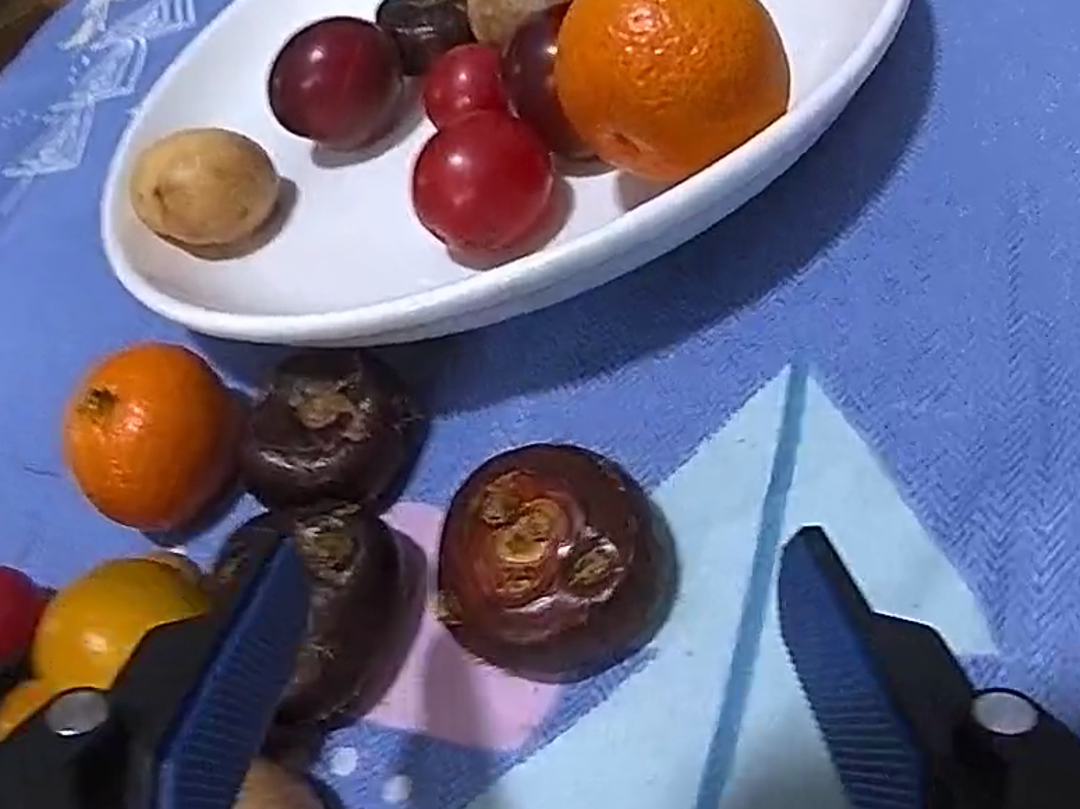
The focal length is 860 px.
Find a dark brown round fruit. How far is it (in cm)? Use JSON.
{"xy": [335, 426], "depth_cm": 17.3}
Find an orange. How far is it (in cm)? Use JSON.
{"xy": [668, 55], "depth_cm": 15.0}
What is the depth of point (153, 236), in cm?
23.2
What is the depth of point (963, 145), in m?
0.18
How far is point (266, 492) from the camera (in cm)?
17.2
